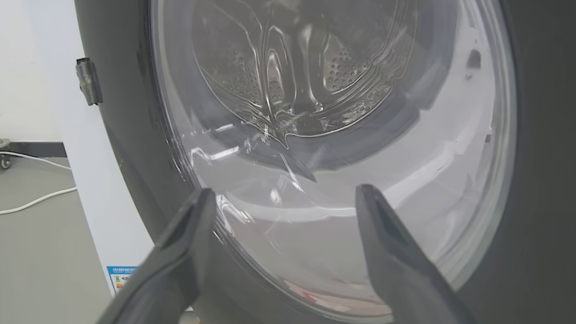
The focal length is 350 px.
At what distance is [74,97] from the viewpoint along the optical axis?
0.410 meters

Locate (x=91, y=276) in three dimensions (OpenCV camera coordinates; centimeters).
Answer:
(-40.0, 23.5, 72.3)

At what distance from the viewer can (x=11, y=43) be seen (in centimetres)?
92.7

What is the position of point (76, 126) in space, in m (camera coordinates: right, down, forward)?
(-0.252, -0.042, 0.430)

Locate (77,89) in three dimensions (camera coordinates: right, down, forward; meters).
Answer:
(-0.235, -0.080, 0.404)

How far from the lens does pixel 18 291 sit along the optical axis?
2.259 feet

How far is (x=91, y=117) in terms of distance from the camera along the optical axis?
423mm

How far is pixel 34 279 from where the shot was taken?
0.714 m

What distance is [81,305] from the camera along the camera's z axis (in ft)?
2.181

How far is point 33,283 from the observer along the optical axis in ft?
2.312

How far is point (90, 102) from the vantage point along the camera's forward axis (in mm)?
392

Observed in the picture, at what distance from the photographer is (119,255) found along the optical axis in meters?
0.542

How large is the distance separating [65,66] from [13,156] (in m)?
0.913
